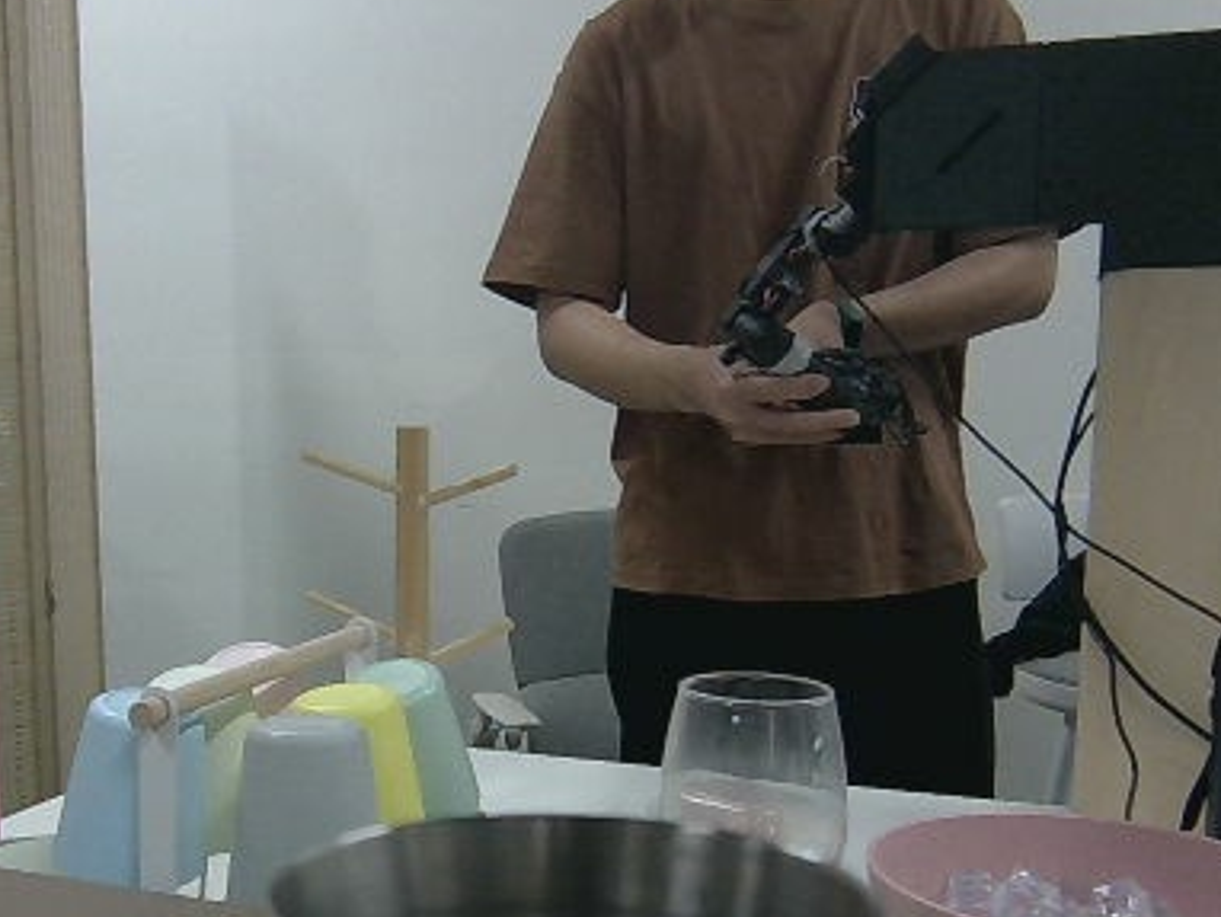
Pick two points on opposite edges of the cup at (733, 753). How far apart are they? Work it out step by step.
Real span: about 7.1 cm
Edges: (665, 740), (844, 776)
Apparent span = sqrt((844 - 665)^2 + (776 - 740)^2) = 183 px
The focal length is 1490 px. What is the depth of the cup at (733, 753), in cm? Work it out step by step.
Distance from the camera = focal length * real span / apparent span = 1490 * 7.1 / 183 = 57.8 cm
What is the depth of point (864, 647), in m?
1.45
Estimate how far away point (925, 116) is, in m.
1.04
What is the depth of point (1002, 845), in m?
0.77
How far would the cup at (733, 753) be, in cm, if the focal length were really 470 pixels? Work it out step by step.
Distance from the camera = focal length * real span / apparent span = 470 * 7.1 / 183 = 18.2 cm
